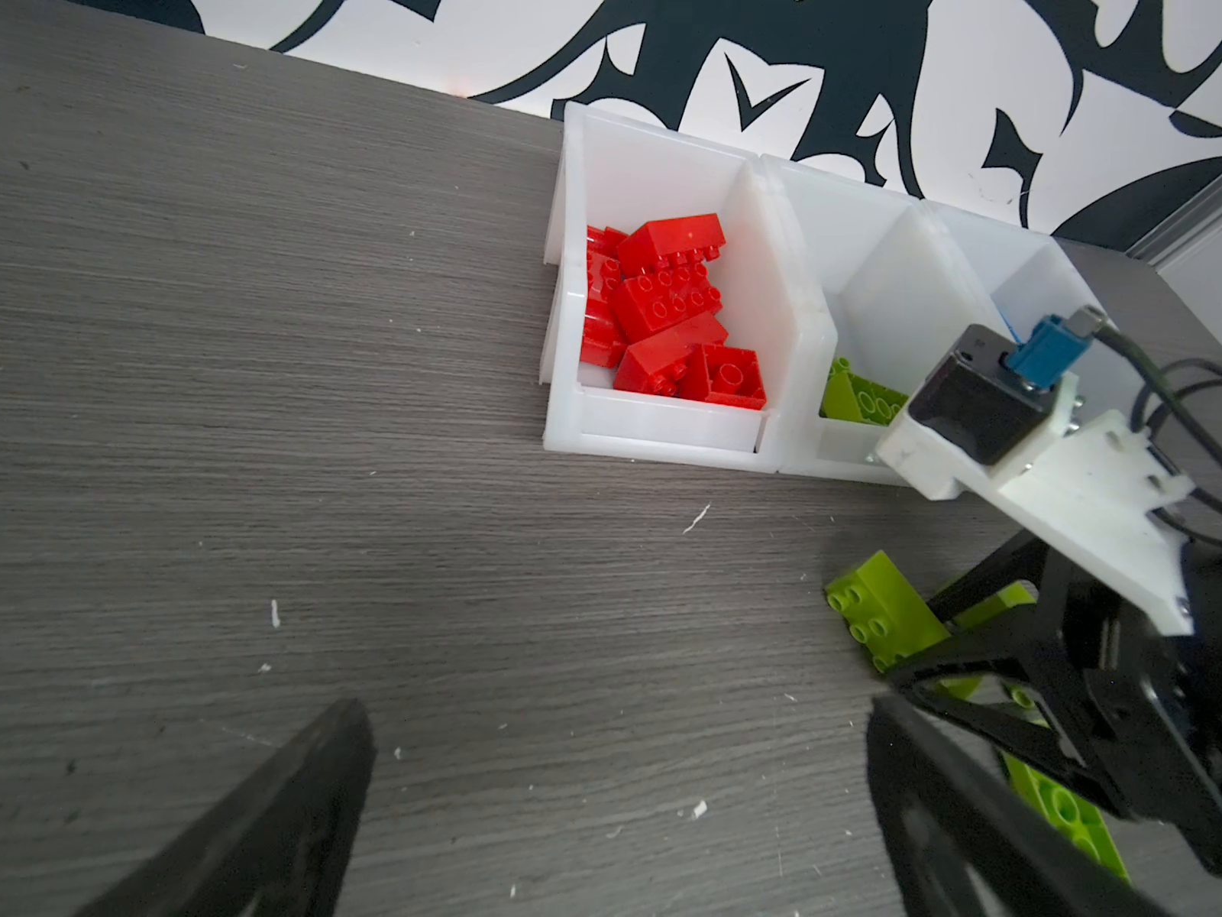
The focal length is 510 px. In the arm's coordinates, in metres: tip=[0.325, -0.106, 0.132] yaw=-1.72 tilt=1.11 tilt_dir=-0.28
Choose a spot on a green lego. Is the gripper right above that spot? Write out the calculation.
Green lego: pixel (856, 399)
Spot straight below the gripper: (522, 786)
Gap right in the picture: about 0.169 m
Gap up in the picture: about 0.175 m
Picture right, in the arm's axes = (cos(yaw), sin(yaw)) = (cos(-1.72), sin(-1.72)) = (-0.149, -0.989)
Picture up, in the arm's axes = (-sin(yaw), cos(yaw)) = (0.989, -0.149)
Move = gap right * picture right + gap up * picture up = 0.169 * (-0.149, -0.989) + 0.175 * (0.989, -0.149) = (0.148, -0.193) m
Target = tip + move = (0.325, -0.106) + (0.148, -0.193) = (0.473, -0.299) m
Distance to move = sqrt(0.148^2 + (-0.193)^2) = 0.243 m
Lined up (within 0.02 m)? 0.243 >= 0.02, so no
